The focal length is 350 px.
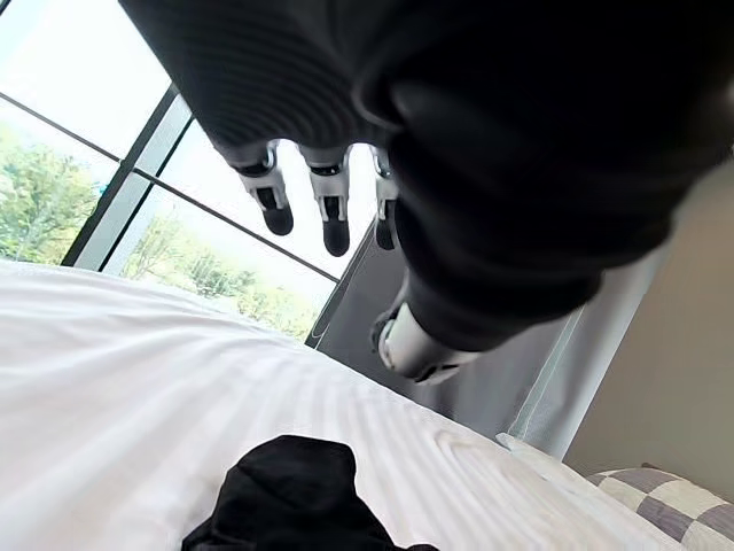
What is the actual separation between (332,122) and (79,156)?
2.690 meters

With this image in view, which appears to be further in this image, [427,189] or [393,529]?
[393,529]

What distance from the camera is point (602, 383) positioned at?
1925 millimetres

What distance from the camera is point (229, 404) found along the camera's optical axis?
371 millimetres

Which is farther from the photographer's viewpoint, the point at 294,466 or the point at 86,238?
the point at 86,238

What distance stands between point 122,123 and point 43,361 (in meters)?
2.325

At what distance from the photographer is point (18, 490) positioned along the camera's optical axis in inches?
6.39

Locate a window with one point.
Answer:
(148, 218)

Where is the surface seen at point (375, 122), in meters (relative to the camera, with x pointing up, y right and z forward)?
(0.032, 0.000, 0.067)

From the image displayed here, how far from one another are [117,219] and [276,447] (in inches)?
90.09

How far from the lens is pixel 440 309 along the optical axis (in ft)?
0.363

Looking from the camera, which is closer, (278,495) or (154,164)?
(278,495)

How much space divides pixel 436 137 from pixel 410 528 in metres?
0.360

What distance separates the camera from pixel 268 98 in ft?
0.199

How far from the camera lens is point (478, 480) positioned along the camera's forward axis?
0.567 m

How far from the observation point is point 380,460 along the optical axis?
434mm

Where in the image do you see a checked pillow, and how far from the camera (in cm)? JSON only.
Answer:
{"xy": [664, 501], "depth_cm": 92.1}

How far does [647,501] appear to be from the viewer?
93.3 cm

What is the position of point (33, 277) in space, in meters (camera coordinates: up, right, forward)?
(0.011, -0.421, 0.423)

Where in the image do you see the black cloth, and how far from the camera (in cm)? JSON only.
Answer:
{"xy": [291, 501], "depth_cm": 18.3}
